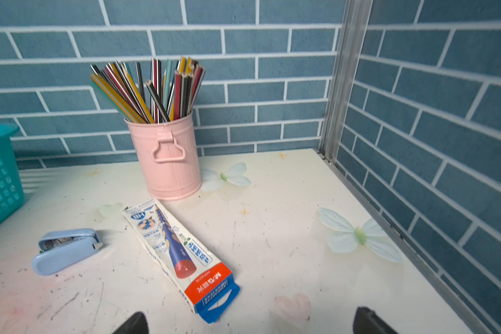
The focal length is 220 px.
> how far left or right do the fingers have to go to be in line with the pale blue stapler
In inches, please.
8.0 to the left
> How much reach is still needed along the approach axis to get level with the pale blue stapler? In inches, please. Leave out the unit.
5.2
